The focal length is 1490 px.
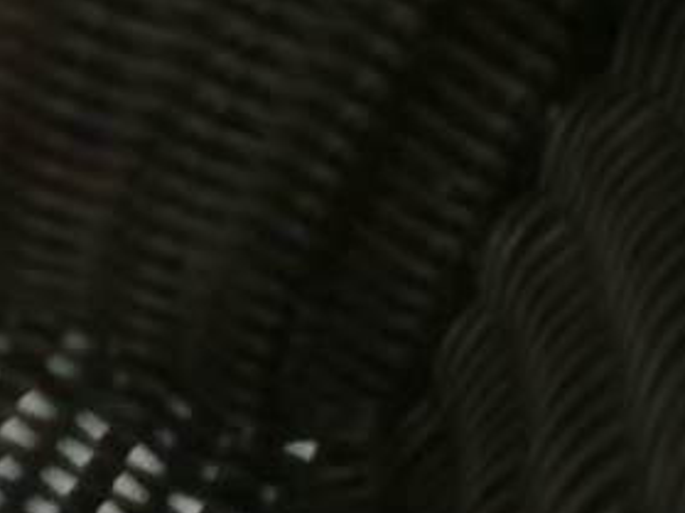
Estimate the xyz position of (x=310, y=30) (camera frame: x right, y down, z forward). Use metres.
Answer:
(-0.005, -0.035, 0.228)

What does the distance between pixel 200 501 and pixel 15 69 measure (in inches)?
3.21

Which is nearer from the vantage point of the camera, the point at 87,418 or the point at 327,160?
the point at 327,160

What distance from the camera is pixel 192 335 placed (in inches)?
10.19

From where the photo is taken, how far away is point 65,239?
255mm

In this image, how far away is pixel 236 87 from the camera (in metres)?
0.235

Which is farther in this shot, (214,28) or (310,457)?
(310,457)

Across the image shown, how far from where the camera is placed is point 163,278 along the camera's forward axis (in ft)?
0.835

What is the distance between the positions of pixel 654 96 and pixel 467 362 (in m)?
0.055

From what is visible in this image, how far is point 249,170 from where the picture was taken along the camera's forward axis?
0.242 metres

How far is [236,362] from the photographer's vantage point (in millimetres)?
259

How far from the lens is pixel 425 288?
0.244 metres

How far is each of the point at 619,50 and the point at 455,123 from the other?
0.097ft

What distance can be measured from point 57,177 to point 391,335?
0.061 meters

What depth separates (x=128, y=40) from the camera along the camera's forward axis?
236 mm

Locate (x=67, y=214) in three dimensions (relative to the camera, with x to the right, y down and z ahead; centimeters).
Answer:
(-4.6, -0.7, 25.2)

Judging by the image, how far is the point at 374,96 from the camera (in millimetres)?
230

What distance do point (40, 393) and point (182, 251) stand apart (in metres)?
0.037

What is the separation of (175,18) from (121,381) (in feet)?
0.226

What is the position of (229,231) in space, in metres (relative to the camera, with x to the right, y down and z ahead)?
(-0.019, -0.004, 0.248)
